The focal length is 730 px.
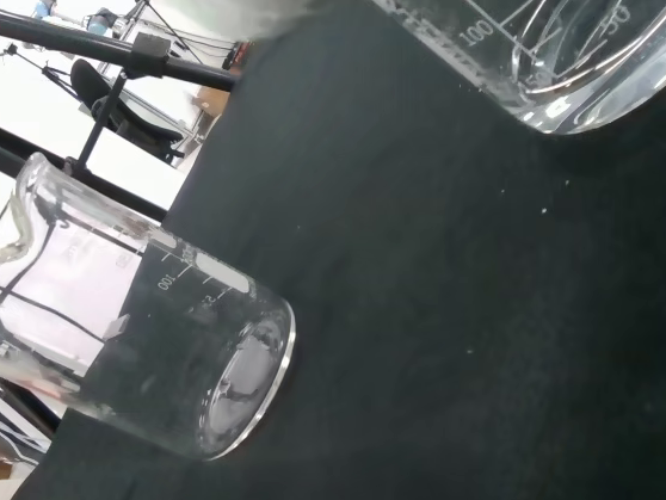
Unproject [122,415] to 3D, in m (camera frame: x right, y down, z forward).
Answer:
(-0.064, 0.051, 0.224)

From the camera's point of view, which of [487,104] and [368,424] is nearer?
[368,424]

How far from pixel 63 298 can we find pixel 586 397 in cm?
14.6

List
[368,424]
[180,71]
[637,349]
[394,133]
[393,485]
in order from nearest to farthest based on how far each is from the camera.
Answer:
1. [637,349]
2. [393,485]
3. [368,424]
4. [394,133]
5. [180,71]

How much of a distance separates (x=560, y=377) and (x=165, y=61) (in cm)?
60.3

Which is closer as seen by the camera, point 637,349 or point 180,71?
point 637,349

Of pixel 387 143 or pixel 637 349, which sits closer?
pixel 637 349

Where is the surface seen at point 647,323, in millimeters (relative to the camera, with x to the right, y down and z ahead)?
(53, 13, 123)

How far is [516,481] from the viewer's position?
129 millimetres

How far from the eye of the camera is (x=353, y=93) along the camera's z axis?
340 mm

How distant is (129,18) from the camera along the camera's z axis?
477.5 centimetres

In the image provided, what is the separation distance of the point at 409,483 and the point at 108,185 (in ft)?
2.802

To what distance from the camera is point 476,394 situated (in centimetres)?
15.1

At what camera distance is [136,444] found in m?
0.333

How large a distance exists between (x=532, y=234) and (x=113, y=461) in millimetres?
259

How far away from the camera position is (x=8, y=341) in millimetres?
205

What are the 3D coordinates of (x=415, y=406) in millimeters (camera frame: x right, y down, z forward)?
(19, 36, 167)

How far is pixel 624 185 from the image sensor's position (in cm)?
14.7

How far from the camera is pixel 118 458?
344 millimetres

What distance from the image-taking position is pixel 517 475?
5.10 inches

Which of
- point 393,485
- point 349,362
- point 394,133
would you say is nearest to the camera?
point 393,485

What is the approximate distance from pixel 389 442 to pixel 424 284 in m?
0.044

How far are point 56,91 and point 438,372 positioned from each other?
184.74 inches
